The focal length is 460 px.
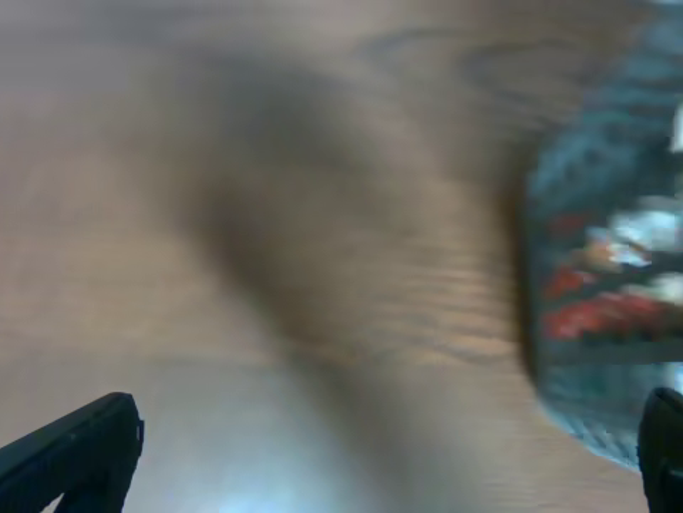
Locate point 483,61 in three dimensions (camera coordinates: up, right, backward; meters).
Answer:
(0.172, 0.126, -0.404)

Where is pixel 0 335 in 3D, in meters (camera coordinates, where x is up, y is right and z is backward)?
(-0.051, -0.218, -0.301)

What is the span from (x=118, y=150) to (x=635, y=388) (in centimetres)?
36.9

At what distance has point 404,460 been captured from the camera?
312mm

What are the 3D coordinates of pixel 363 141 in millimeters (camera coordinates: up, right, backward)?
(92, 18, -370)

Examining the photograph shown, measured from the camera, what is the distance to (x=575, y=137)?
312mm

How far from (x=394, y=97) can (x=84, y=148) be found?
0.790 ft

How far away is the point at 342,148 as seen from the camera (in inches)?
14.39

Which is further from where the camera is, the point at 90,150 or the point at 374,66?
the point at 374,66

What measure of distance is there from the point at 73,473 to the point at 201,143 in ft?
1.007

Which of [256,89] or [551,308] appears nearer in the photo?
[551,308]

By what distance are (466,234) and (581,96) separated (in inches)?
7.18

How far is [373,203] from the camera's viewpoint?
357mm

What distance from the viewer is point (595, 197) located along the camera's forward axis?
0.277 metres

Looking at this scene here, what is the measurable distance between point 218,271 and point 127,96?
154 mm

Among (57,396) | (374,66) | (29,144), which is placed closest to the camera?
(57,396)

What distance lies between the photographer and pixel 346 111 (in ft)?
1.229

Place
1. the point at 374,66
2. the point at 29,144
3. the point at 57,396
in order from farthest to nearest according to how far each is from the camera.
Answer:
the point at 374,66, the point at 29,144, the point at 57,396

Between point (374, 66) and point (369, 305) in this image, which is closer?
point (369, 305)

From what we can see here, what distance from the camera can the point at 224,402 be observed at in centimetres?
30.8

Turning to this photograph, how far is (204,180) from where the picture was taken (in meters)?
0.345

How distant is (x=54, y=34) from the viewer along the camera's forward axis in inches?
14.16

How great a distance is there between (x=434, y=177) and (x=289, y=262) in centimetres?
13.5
